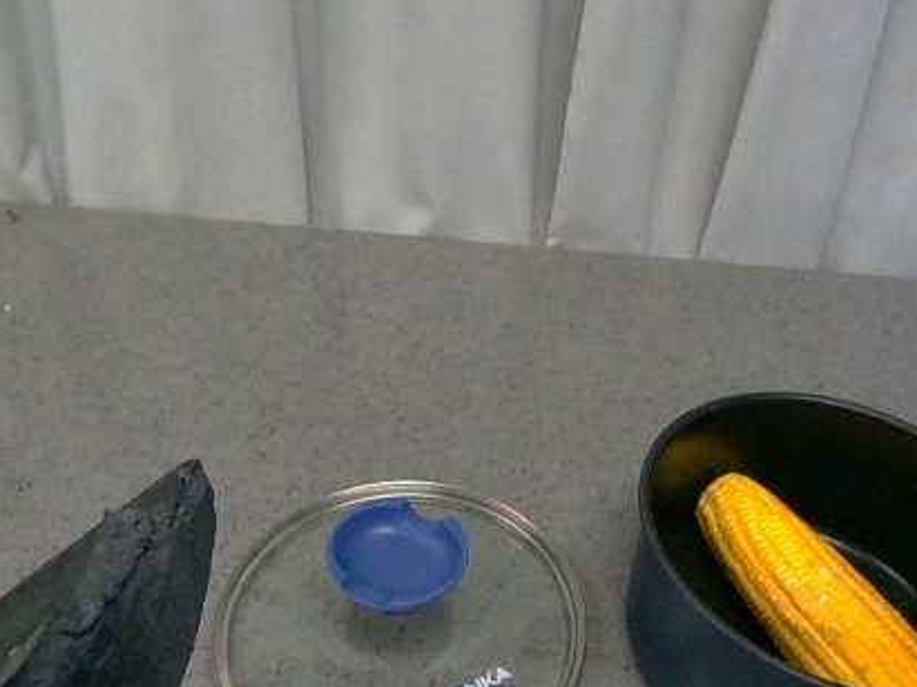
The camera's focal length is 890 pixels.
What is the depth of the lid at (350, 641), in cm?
40.1
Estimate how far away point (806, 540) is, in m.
0.395
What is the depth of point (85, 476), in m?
0.483
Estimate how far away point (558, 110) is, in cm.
67.5
